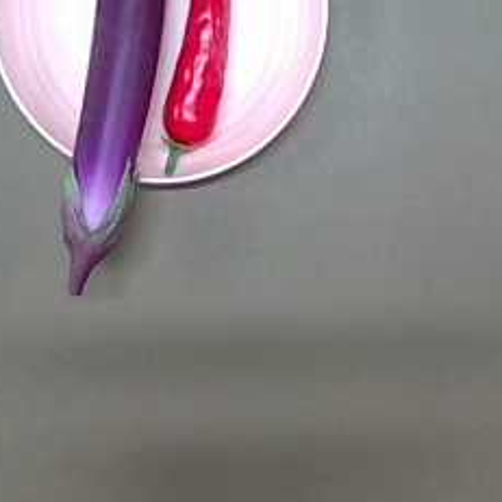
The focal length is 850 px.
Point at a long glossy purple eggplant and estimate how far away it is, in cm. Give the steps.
Position in the image: (101, 183)
Opposite edges: (90, 68), (155, 75)
Size in the image = √((155 − 90)² + (75 − 68)²) = 65 px
Real size ≈ 3.6 cm
Distance = focal length × real size ÷ size in the image = 850 × 3.6 ÷ 65 = 47.1 cm
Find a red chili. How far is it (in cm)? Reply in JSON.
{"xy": [198, 83], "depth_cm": 49.5}
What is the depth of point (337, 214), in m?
0.530
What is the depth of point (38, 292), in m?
0.538
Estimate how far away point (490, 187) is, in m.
0.527
